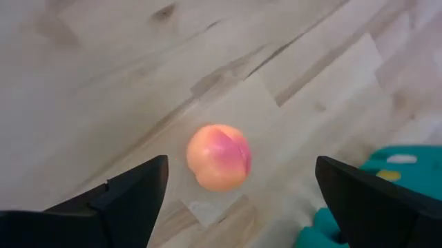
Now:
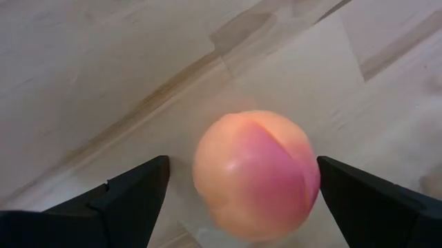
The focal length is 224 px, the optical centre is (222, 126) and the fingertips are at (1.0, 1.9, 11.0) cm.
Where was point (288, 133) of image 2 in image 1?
[233, 132]
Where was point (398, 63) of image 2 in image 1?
[296, 95]
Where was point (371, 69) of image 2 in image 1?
[281, 100]
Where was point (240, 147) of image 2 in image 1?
[210, 141]
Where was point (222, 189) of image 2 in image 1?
[201, 162]
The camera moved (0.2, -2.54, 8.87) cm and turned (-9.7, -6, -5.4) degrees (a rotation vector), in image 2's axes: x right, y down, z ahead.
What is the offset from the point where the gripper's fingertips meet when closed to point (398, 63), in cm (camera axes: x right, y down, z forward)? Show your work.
Match in image 1: (296, 95)
Lens distortion: small
Without the rotation = (296, 95) rotated by (9.7, 6, 5.4) degrees = (331, 62)
Disparity in x = 331 − 398 = -67 px
Pixels from centre = 331 − 222 = 109 px
Depth = (focal length × move right − pixels from centre × move ahead) ÷ disparity = (224 × 0.2 − 109 × 8.87) ÷ (-67) = (44.8 − 966.83) ÷ (-67) = -922.03 ÷ (-67) = 13.8 cm
Right of the camera ≈ 11.0 cm
Down from the camera ≈ -3.9 cm
From the fingertips = (right, down, depth) − fingertips = (11.0, -3.9, 13.8) − (1.0, 1.9, 11.0) = (10.0, -5.8, 2.8) cm
Is that point where the fingertips would close? no
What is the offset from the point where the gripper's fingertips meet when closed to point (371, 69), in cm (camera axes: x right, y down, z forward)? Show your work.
Match in image 1: (281, 100)
Lens distortion: small
Without the rotation = (281, 100) rotated by (9.7, 6, 5.4) degrees = (314, 66)
Disparity in x = 314 − 371 = -57 px
Pixels from centre = 314 − 222 = 92 px
Depth = (focal length × move right − pixels from centre × move ahead) ÷ disparity = (224 × 0.2 − 92 × 8.87) ÷ (-57) = (44.8 − 816.04) ÷ (-57) = -771.24 ÷ (-57) = 13.5 cm
Right of the camera = (x − centre x) × depth ÷ focal length = (371 − 222) × 13.5 ÷ 224 = 9.0 cm
Down from the camera = (y − centre y) × depth ÷ focal length = (69 − 126) × 13.5 ÷ 224 = -3.4 cm
From the fingertips = (right, down, depth) − fingertips = (9.0, -3.4, 13.5) − (1.0, 1.9, 11.0) = (8.0, -5.3, 2.5) cm
Is that point where the fingertips would close? no
